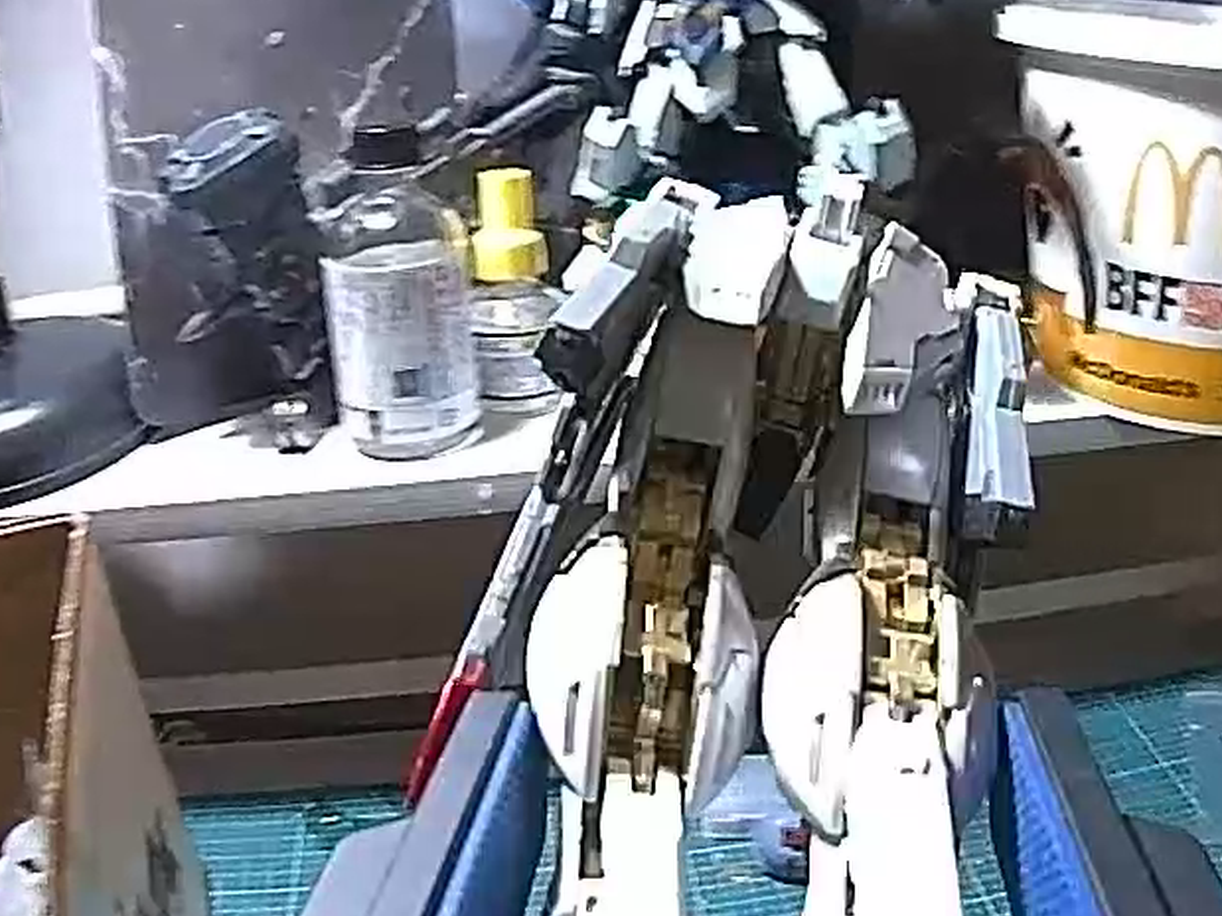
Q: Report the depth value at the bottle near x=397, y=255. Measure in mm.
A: The camera is 390 mm from the bottle near x=397, y=255.
